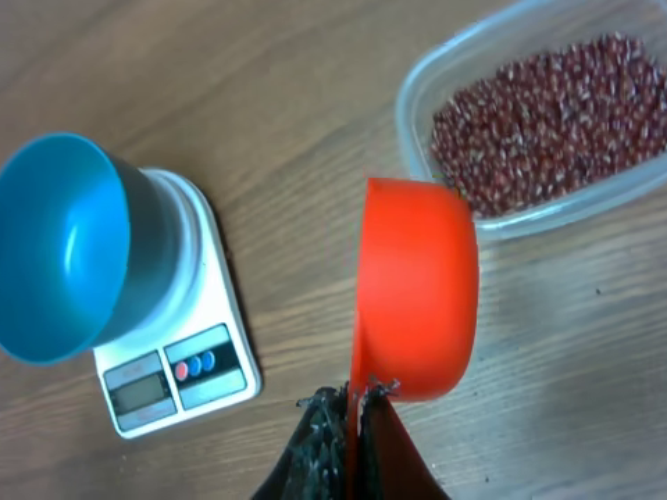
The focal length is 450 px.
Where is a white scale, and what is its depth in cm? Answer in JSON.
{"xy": [175, 368], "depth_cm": 36.8}
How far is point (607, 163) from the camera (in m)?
0.242
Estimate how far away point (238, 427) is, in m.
0.363
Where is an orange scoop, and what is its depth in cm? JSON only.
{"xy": [418, 268], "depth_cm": 9.7}
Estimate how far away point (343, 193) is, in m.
0.352
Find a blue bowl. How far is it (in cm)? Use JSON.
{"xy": [77, 235], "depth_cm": 39.0}
